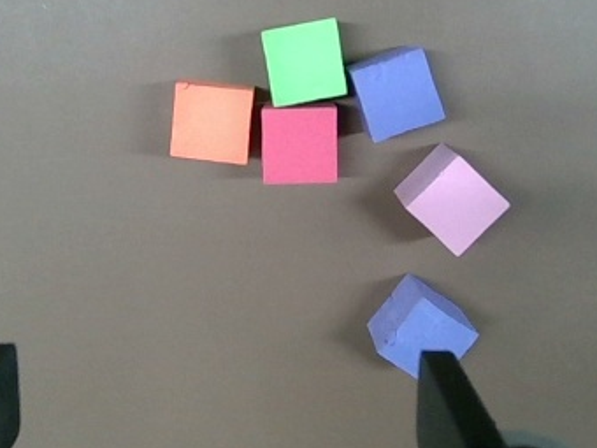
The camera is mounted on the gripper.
1. One person says the purple block at pixel x=445, y=192 is left of the pink block at pixel x=297, y=134 in the camera view; another says right. Which word did the mistaken person use: right or left?
left
2. Which way should the gripper drift, right or left, to steer clear of the purple foam cube at pixel x=399, y=95?
left
3. If the wrist camera were remounted upside down, on which side of the purple block at pixel x=445, y=192 would the gripper show up in its photos, right or left?
right
4. Suppose the purple foam cube at pixel x=399, y=95 was accidentally set down in the pink block at pixel x=297, y=134's spot. To return it, should it go right or left in this view?
right
